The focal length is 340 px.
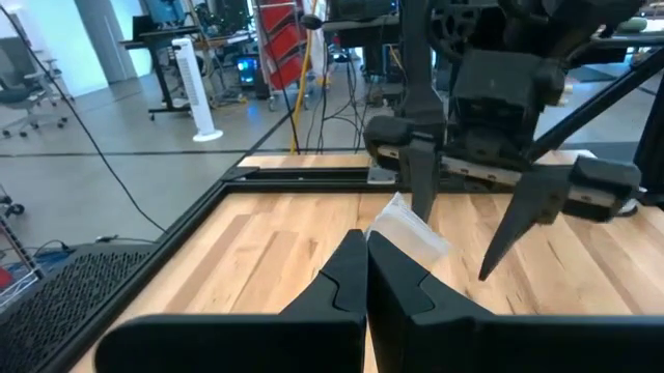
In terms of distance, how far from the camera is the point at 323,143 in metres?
2.828

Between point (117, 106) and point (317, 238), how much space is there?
18.068 ft

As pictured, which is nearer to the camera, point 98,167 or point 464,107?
point 464,107

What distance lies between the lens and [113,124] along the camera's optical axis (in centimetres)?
409.2

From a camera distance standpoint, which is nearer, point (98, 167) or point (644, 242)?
point (644, 242)

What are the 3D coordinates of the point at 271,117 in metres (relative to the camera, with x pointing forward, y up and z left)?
(3.735, 0.803, 0.704)

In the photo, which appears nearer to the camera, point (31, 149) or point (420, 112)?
point (420, 112)

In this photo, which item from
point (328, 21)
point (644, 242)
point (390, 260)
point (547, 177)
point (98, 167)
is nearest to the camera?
point (390, 260)

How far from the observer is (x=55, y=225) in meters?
2.092

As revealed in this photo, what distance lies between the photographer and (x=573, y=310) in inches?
14.03

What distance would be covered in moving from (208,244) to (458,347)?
21.07 inches

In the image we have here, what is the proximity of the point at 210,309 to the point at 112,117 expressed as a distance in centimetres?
496.2

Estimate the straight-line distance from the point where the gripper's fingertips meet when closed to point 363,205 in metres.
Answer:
0.475

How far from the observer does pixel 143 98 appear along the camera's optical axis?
4983mm

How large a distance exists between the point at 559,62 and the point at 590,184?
80 millimetres

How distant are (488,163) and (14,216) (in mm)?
3044

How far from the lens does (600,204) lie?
0.713 ft

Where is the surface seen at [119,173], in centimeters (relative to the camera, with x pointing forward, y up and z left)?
(273.0, 13.3, 175.9)

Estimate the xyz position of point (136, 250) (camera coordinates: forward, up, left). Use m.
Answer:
(0.794, -0.144, 0.472)

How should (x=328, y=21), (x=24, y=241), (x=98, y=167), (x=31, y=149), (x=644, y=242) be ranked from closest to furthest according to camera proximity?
(x=644, y=242) < (x=328, y=21) < (x=24, y=241) < (x=98, y=167) < (x=31, y=149)

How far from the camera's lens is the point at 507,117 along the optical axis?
8.50 inches

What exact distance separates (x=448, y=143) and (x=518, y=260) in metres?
0.267

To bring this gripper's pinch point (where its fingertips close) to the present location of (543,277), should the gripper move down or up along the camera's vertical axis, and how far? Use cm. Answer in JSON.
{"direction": "down", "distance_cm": 8.6}

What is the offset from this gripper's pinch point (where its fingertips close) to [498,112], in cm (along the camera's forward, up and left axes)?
(10.6, 6.9, -9.5)

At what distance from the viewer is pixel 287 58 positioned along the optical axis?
12.401ft

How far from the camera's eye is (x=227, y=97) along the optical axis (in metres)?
4.178

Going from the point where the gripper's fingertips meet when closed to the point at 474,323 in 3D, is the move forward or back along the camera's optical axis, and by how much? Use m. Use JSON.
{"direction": "back", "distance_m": 0.069}
